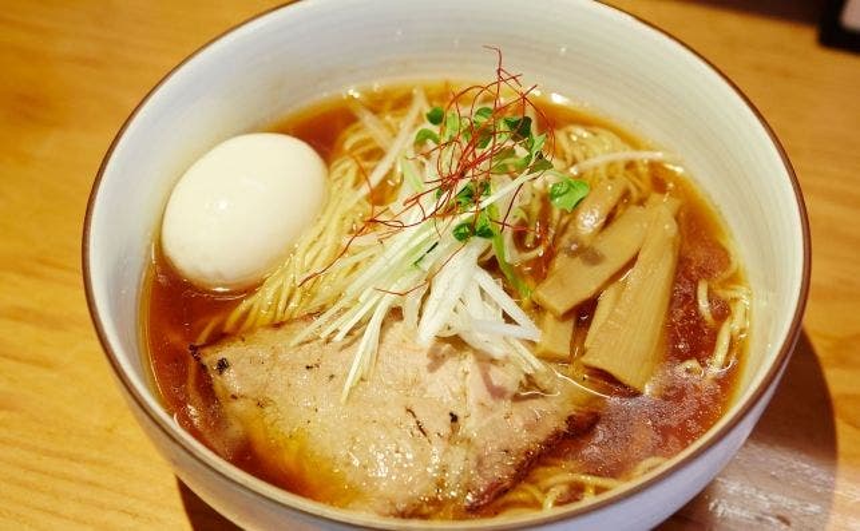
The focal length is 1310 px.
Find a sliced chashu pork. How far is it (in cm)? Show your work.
Location: (389, 420)
Opposite edges: (216, 393), (585, 428)
Size in the image = √((585 - 216)² + (428 - 393)²) = 371 px
True size ≈ 10.3 cm
Depth = focal length × true size / size in the image = 1310 × 10.3 / 371 = 36.4 cm
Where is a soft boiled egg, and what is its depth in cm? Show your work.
Location: (242, 209)
Opposite edges: (177, 269), (312, 147)
Size in the image = √((312 - 177)² + (269 - 147)²) = 182 px
True size ≈ 5.7 cm
Depth = focal length × true size / size in the image = 1310 × 5.7 / 182 = 41.0 cm
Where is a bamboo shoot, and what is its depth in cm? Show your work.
Location: (639, 308)
Opposite edges: (618, 380), (672, 205)
Size in the image = √((672 - 618)² + (380 - 205)²) = 183 px
True size ≈ 5.4 cm
Depth = focal length × true size / size in the image = 1310 × 5.4 / 183 = 38.7 cm
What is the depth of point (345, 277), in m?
0.400
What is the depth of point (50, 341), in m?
0.421
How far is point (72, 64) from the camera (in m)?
0.522
